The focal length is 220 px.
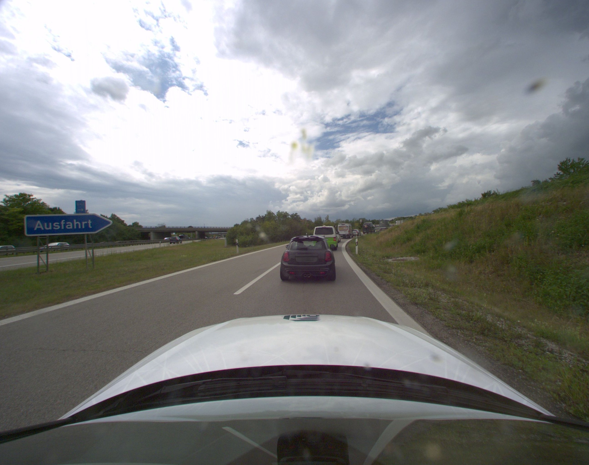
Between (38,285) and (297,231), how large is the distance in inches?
1607

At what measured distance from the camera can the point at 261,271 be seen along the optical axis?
8630 mm

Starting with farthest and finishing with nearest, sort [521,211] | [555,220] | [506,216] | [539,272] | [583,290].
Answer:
[506,216]
[521,211]
[555,220]
[539,272]
[583,290]

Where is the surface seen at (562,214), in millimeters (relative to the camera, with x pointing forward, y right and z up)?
(7378, 8840, 552)

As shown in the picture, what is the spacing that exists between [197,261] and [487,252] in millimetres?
13706

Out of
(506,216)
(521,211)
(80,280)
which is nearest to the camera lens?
(80,280)

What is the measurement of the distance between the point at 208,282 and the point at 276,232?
3542 centimetres

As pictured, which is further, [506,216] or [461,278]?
[506,216]

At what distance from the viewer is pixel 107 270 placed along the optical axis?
10.5 m

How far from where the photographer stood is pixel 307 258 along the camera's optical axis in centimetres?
669

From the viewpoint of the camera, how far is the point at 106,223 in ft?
36.2

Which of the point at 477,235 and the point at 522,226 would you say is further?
the point at 477,235

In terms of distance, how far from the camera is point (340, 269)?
8.91 meters

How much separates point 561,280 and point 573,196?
16.8ft

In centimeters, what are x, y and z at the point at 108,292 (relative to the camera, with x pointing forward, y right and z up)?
(582, -501, -160)

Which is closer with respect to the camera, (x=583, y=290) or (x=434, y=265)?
(x=583, y=290)

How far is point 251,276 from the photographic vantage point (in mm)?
7835

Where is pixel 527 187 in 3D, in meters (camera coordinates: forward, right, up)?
(28.44, 29.57, 5.58)

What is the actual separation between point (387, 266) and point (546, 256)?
4590mm

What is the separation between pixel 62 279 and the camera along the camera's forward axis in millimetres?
8362

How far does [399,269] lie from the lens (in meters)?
7.84

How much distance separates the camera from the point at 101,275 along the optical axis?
8514mm

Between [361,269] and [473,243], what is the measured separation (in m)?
4.86
